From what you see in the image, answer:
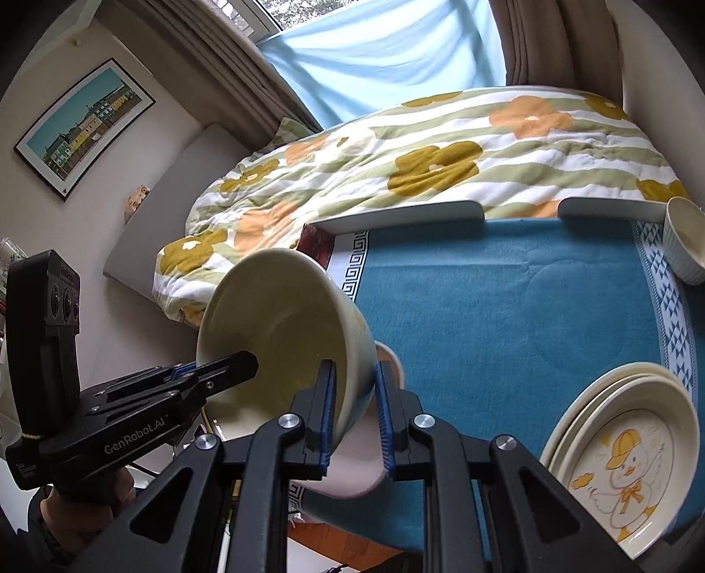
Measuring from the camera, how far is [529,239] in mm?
271

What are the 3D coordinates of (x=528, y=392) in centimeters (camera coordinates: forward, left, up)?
(20.4, -16.4, -8.5)

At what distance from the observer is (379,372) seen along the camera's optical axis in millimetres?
108

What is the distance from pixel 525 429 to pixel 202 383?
256 mm

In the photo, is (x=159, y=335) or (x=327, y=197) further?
(x=159, y=335)

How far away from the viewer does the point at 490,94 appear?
0.68m

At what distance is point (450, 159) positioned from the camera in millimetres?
653

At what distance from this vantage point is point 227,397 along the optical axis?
0.482ft

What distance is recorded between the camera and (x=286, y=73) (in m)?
1.06

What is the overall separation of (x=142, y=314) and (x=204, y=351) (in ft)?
3.85

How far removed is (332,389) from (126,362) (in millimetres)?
1276

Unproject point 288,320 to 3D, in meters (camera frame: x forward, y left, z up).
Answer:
(0.168, 0.041, -0.012)

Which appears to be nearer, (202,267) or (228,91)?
(202,267)

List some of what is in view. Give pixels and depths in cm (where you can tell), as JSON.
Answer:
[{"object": "blue-clothed table", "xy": [507, 300], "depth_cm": 25.7}, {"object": "small ribbed white bowl", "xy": [688, 243]}, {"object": "flowered quilt", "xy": [441, 150], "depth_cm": 67.5}, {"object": "pink square dish", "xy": [353, 472]}, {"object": "large cream bowl", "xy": [273, 318], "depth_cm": 16.8}]

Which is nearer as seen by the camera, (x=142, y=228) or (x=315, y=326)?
(x=315, y=326)

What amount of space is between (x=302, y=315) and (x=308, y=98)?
5.195 ft

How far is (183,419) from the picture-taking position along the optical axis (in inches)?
3.75

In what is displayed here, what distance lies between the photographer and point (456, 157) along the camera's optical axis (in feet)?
2.12
